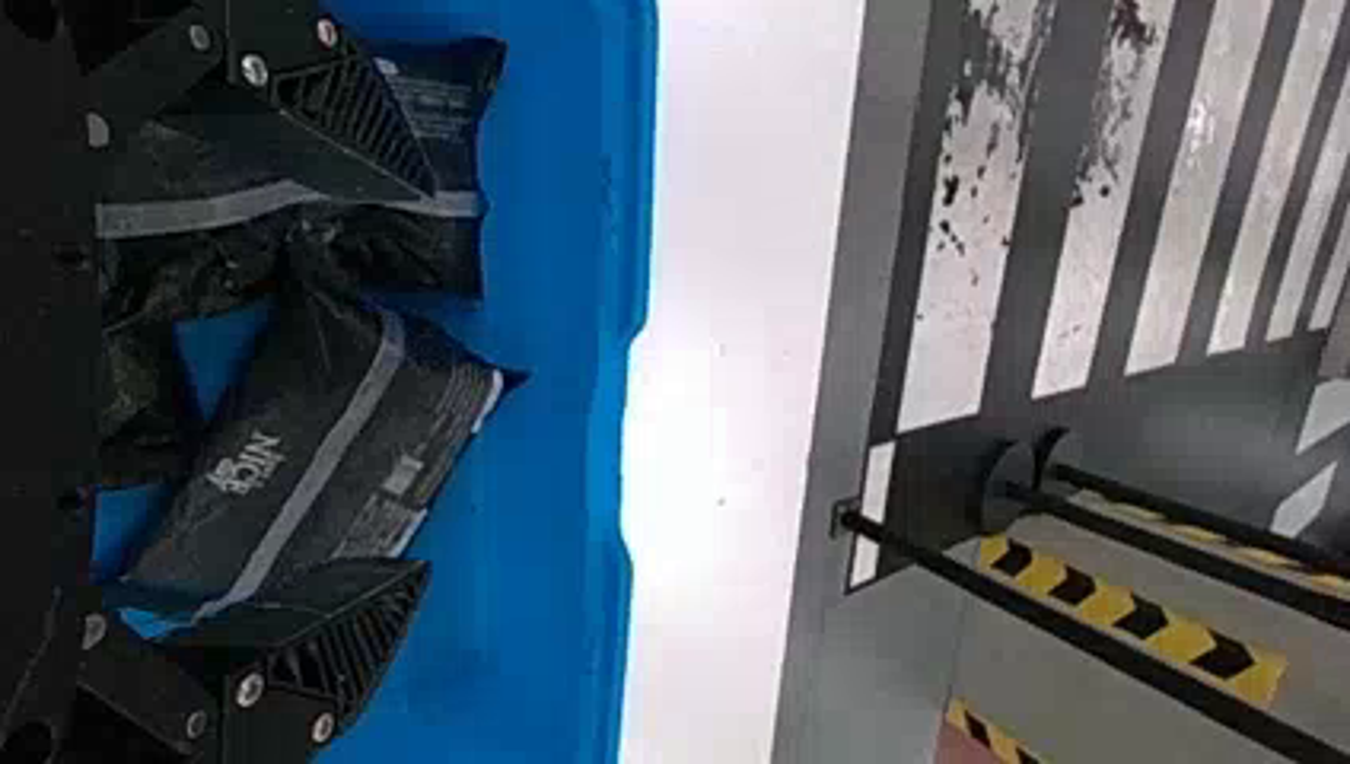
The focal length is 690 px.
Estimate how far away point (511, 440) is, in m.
0.271
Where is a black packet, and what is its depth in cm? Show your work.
Pixel: (364, 399)
Endpoints: (218, 421), (414, 528)
Span in the image = sqrt((414 - 218)**2 + (528 - 421)**2) = 223 px
Physical span ~ 7.0 cm
Depth = focal length * physical span / span in the image = 690 * 7.0 / 223 = 21.7 cm
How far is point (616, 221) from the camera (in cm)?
21.9
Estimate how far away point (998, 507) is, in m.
2.252
